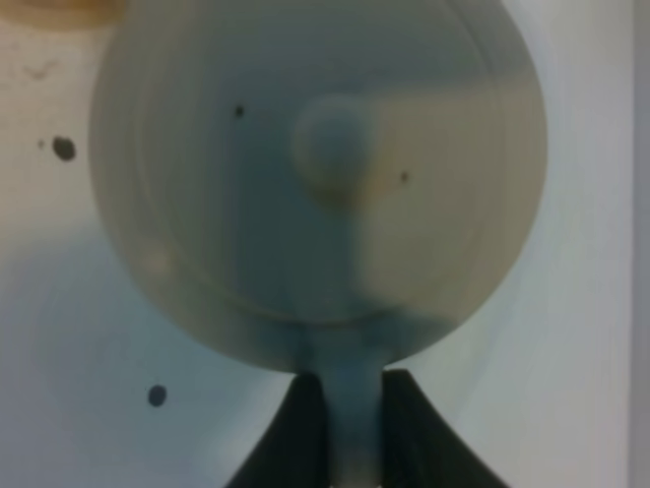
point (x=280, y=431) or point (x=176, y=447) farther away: point (x=176, y=447)
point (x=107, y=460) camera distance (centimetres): 19
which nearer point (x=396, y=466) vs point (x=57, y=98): point (x=396, y=466)
